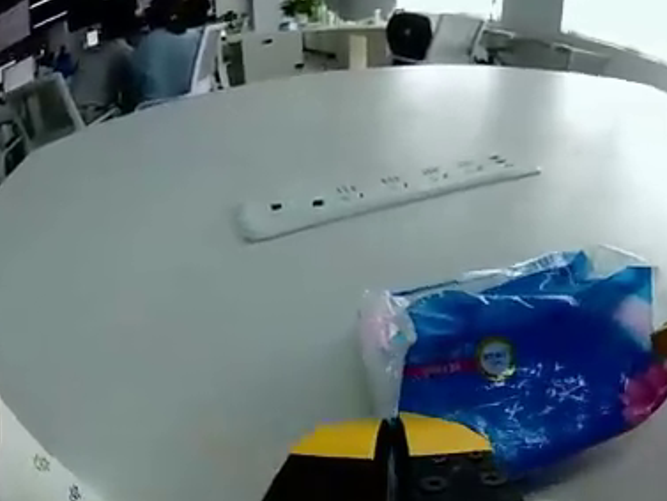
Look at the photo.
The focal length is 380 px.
How far into the scene is the point at (296,381), counting from the camera? Answer in metres. Leave out the unit. 0.170
In the actual world, the point at (567,170) is how far from the point at (593,174)? Answer in metres. Leave out the unit. 0.037
Which is nearer to us in this shot, the point at (593,174) or the point at (506,36)? point at (593,174)
